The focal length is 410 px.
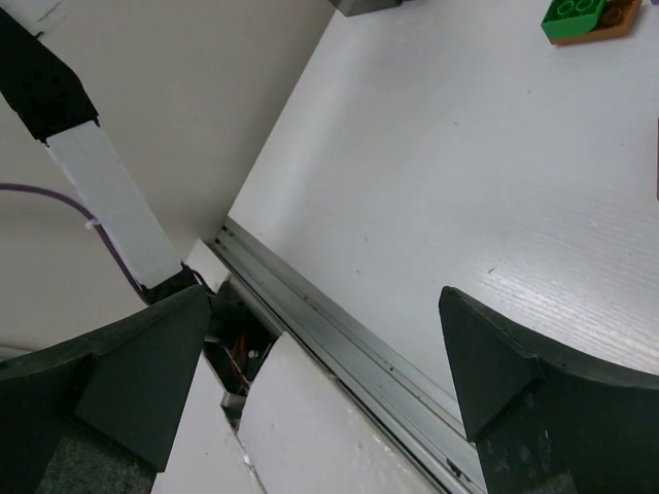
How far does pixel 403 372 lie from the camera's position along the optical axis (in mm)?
375

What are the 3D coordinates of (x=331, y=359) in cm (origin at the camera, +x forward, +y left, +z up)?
(44.8, 0.8, -12.8)

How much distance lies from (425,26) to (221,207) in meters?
0.501

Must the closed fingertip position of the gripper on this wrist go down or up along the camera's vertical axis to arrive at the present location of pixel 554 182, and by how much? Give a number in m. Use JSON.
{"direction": "up", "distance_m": 0.070}

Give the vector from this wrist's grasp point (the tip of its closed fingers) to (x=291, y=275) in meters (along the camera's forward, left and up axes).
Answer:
(0.409, 0.058, -0.024)

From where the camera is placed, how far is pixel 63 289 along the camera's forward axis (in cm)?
70.2

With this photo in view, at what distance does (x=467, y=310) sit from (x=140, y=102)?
0.730m

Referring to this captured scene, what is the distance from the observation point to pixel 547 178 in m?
0.338

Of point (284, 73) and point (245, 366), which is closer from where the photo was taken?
point (245, 366)

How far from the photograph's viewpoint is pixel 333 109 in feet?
2.090

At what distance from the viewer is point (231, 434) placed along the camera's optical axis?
51.9cm

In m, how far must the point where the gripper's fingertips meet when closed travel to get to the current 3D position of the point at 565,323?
0.222

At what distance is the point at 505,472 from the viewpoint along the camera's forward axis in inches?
3.59

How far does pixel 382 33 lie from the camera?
0.613 m

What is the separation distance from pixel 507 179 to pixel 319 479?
13.17 inches

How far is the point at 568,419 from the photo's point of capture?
6.6cm

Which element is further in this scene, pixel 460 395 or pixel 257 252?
pixel 257 252

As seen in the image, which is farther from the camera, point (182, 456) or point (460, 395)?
point (182, 456)

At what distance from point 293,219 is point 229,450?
32.1cm

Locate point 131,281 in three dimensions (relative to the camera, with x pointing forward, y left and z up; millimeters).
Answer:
(480, 248, -45)

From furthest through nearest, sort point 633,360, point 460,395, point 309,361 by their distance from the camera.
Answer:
1. point 309,361
2. point 633,360
3. point 460,395

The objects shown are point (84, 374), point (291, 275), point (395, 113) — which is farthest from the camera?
point (291, 275)

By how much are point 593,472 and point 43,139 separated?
18.87 inches

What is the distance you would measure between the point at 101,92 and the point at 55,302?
37.0 cm

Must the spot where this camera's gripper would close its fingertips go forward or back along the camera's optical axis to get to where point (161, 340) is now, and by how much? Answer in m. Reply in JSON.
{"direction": "back", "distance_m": 0.039}

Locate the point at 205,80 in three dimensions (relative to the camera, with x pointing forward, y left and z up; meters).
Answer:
(0.731, 0.242, 0.297)

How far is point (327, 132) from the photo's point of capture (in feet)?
2.040
